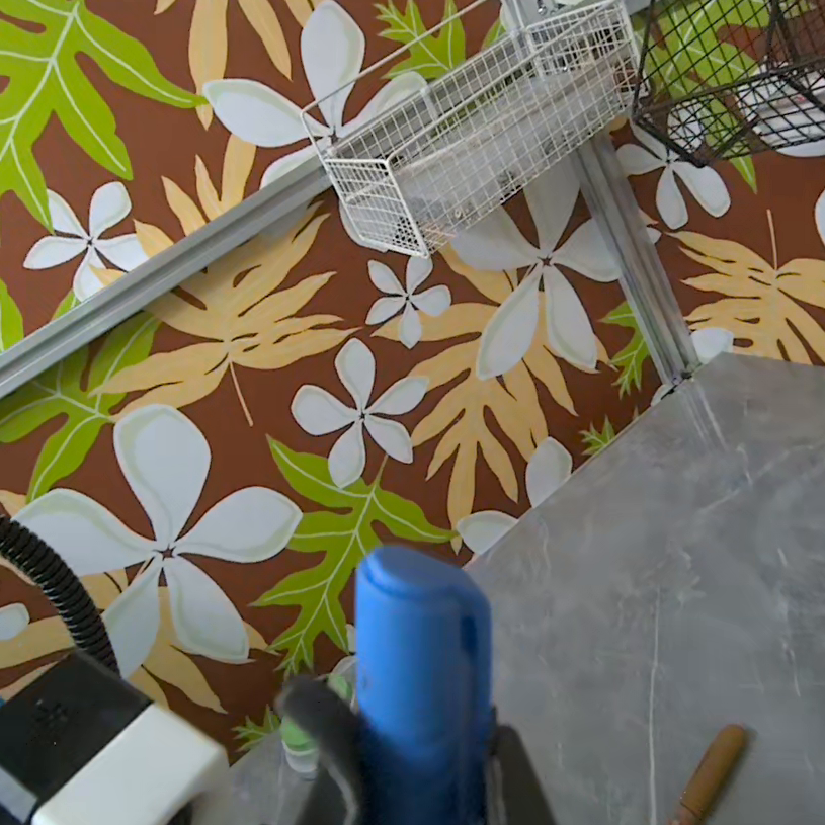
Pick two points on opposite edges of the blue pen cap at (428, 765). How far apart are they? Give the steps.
Actual size ≈ 1.5 cm
Endpoints: (362, 767), (484, 765)
Size in pixels = √((484 − 362)² + (767 − 765)²) = 122 px
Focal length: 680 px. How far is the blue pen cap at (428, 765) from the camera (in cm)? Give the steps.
Depth = focal length × actual size / size in pixels = 680 × 1.5 / 122 = 8.4 cm
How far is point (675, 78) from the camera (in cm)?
60.9
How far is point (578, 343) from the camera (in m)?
0.826
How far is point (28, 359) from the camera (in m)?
0.580
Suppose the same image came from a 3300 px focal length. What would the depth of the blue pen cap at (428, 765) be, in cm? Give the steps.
Depth = focal length × actual size / size in pixels = 3300 × 1.5 / 122 = 40.6 cm
